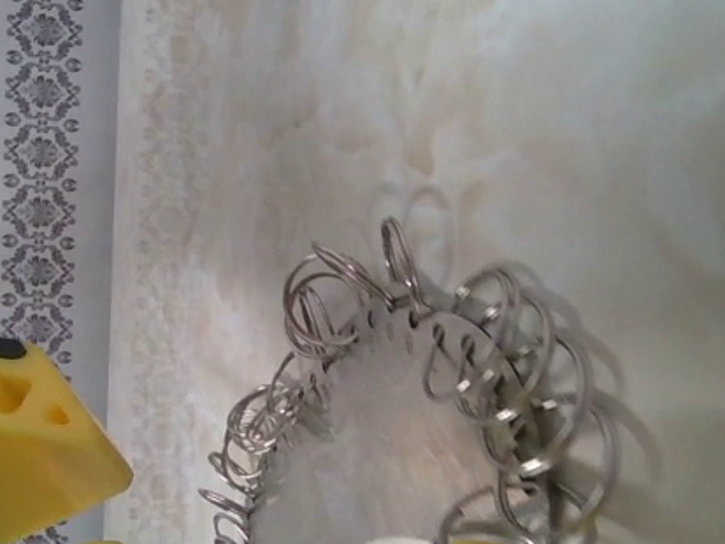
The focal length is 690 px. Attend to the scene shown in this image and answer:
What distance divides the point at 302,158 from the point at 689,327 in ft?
0.467

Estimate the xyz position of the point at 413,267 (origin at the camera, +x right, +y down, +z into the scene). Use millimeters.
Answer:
(11, -1, 153)

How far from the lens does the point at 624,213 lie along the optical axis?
103 mm

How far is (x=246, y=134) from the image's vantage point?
0.267 m

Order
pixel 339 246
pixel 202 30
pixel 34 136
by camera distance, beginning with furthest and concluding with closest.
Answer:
pixel 34 136, pixel 202 30, pixel 339 246

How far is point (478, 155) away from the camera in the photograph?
5.29 inches

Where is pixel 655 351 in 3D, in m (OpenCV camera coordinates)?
(0.039, 0.011, 0.097)

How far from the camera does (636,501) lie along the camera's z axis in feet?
0.321

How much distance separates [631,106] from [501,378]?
49 mm

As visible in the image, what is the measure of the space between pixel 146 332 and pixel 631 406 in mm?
413

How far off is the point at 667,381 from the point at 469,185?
55 mm

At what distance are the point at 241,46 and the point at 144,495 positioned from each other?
0.319 metres

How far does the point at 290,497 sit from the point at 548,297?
12.9cm

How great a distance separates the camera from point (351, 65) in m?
0.185

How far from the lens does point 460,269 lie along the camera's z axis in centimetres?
13.8

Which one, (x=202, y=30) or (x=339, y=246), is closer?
(x=339, y=246)

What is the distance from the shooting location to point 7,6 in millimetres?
649

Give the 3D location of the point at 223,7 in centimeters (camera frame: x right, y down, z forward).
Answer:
(-6.1, -11.6, 30.6)

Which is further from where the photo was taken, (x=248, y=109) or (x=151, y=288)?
(x=151, y=288)

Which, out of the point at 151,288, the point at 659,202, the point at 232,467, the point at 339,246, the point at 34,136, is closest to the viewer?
the point at 659,202

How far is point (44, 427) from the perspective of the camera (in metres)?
0.133

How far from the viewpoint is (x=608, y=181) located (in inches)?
4.17

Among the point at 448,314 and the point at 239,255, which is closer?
the point at 448,314
